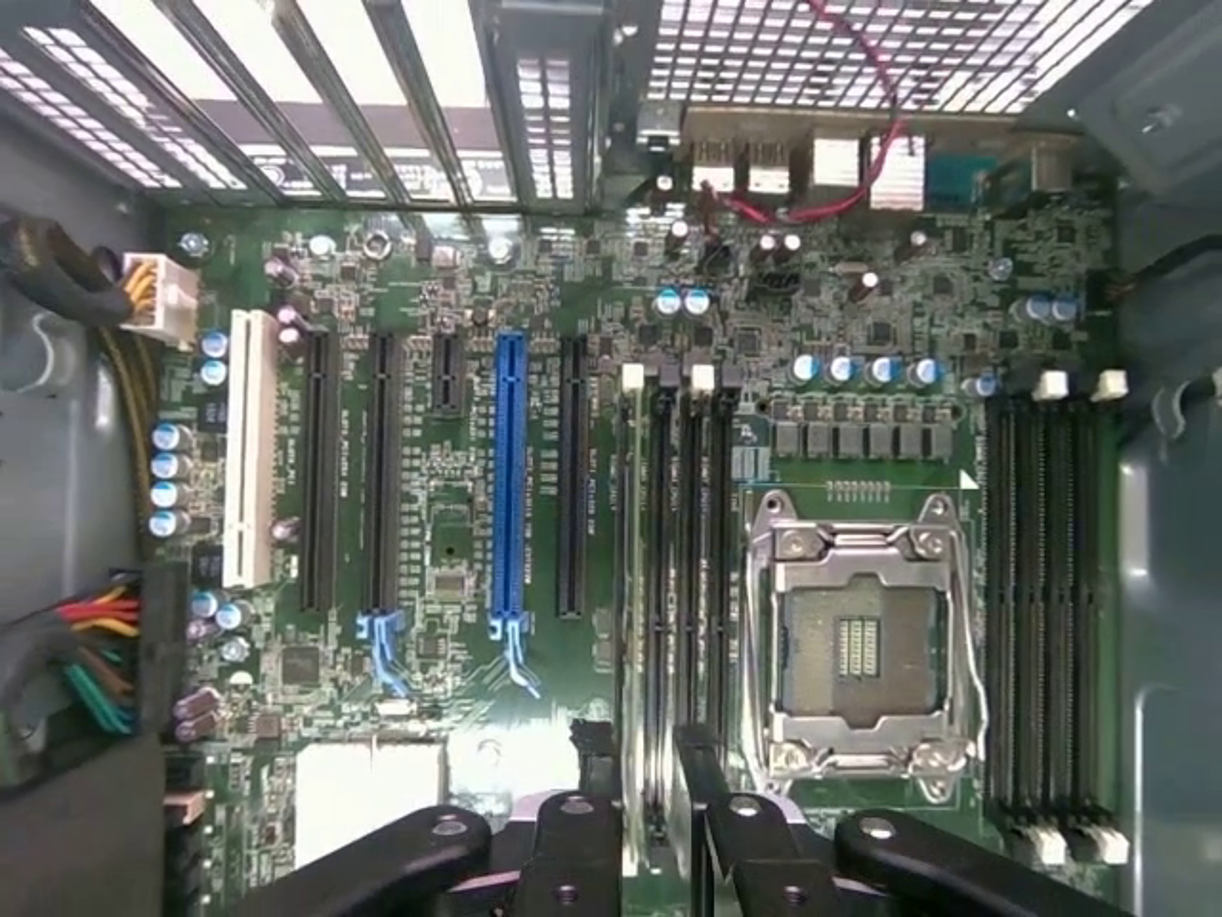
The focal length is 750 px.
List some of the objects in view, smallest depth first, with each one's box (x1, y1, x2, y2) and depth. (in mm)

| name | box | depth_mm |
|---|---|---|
| multicolored wire bundle | [57, 583, 139, 736] | 213 |
| red cable | [59, 600, 137, 623] | 220 |
| red cable | [718, 0, 903, 224] | 225 |
| white power connector | [122, 252, 199, 352] | 235 |
| white PCI slot | [221, 309, 279, 588] | 237 |
| green computer motherboard | [162, 197, 1111, 913] | 239 |
| blue PCIe slot | [489, 331, 537, 693] | 243 |
| black PCIe slot | [365, 332, 405, 609] | 243 |
| black RAM slot | [300, 331, 342, 611] | 244 |
| black RAM slot | [432, 332, 466, 416] | 245 |
| black PCIe slot | [643, 384, 674, 837] | 247 |
| black PCIe slot | [674, 392, 706, 726] | 247 |
| black PCIe slot | [556, 334, 590, 619] | 252 |
| black PCIe slot | [705, 373, 739, 751] | 254 |
| black PCIe slot | [1071, 405, 1102, 816] | 254 |
| black RAM slot | [1014, 403, 1048, 814] | 257 |
| black RAM slot | [1043, 405, 1081, 814] | 258 |
| black RAM slot | [985, 397, 1018, 827] | 258 |

